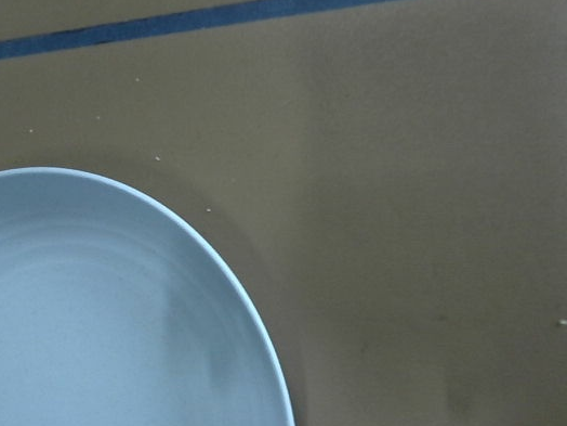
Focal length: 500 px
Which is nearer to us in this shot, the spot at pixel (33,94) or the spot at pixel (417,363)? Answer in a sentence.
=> The spot at pixel (417,363) is closest.
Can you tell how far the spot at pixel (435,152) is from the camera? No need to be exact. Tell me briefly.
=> 20 cm.
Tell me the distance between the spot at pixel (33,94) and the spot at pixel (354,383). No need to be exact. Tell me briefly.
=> Approximately 20 cm.
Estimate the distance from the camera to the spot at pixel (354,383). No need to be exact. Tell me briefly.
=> Roughly 20 cm.
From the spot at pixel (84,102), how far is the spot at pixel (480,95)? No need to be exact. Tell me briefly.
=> Around 18 cm.
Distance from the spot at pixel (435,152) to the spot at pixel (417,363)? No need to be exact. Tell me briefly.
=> Best guess: 8 cm.
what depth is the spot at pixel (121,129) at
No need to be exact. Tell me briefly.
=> Depth: 23 cm.
